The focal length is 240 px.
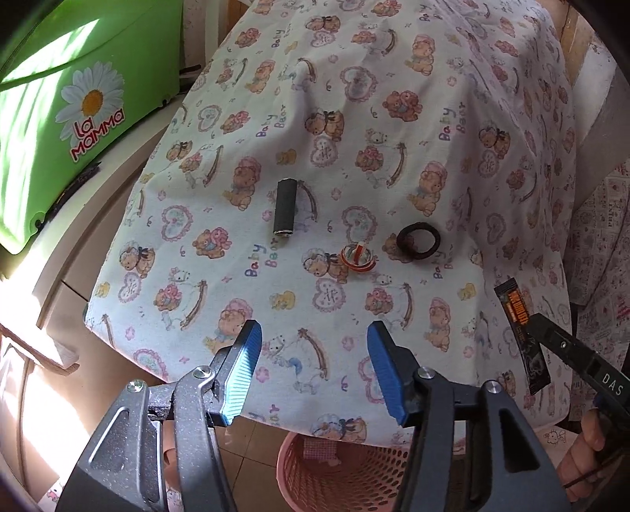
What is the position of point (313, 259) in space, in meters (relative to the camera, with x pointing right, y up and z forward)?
(0.000, 0.003, 0.200)

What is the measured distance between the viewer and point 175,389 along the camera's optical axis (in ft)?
0.22

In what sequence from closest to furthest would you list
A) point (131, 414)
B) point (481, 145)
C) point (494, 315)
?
point (131, 414) → point (481, 145) → point (494, 315)

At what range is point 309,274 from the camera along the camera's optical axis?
0.632 feet

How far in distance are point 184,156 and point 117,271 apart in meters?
0.14

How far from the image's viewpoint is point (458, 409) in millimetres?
61

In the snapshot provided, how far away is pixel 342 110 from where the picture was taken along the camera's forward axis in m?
0.18

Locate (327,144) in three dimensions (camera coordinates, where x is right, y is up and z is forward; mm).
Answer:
(12, 104, 195)

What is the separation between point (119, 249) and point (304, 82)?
8.90 inches

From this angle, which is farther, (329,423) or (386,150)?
(386,150)

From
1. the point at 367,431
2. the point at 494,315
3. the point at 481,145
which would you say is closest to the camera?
the point at 367,431

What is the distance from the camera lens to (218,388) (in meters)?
0.07

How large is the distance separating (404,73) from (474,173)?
113 mm

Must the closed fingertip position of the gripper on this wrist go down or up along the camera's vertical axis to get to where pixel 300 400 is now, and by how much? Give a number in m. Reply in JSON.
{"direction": "down", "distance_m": 0.056}

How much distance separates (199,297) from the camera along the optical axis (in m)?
0.17

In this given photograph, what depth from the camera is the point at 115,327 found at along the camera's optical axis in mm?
141

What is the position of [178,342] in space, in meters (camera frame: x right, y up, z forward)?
(-0.097, -0.057, 0.148)

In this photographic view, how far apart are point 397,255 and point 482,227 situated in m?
0.11

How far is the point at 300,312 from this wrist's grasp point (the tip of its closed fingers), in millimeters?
46

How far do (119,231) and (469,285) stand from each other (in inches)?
13.33

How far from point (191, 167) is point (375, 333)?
0.20 m

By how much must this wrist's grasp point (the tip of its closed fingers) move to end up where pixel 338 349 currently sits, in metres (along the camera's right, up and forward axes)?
(0.018, -0.026, 0.033)

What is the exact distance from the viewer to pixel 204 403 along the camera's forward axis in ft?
0.21

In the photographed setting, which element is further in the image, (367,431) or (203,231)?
(203,231)

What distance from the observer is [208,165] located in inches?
7.46

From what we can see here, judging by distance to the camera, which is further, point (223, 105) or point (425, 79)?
point (223, 105)

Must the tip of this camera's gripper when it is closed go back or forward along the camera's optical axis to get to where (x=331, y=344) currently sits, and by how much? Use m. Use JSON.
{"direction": "forward", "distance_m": 0.034}
